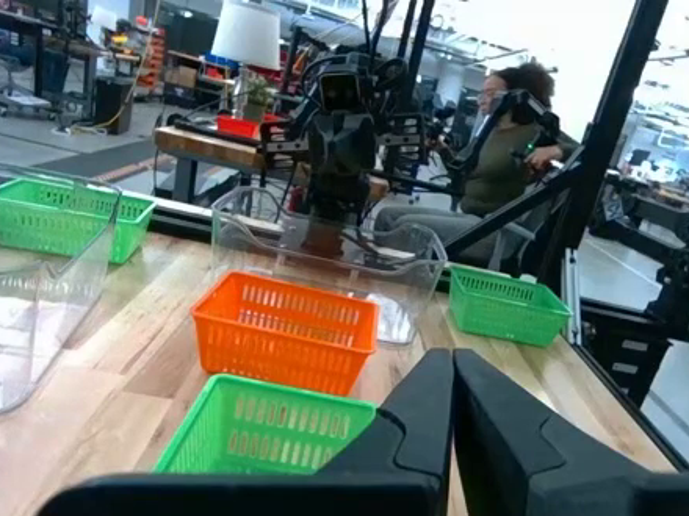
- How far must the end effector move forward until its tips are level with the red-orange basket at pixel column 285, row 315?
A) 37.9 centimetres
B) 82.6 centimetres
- A
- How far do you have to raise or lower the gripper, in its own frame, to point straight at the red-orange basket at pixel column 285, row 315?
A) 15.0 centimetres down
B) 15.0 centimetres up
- A
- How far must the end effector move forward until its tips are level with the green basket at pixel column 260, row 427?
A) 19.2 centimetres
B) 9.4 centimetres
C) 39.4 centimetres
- A
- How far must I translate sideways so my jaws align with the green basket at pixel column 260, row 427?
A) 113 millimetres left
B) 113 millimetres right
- A
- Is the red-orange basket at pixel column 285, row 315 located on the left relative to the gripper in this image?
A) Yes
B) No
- A
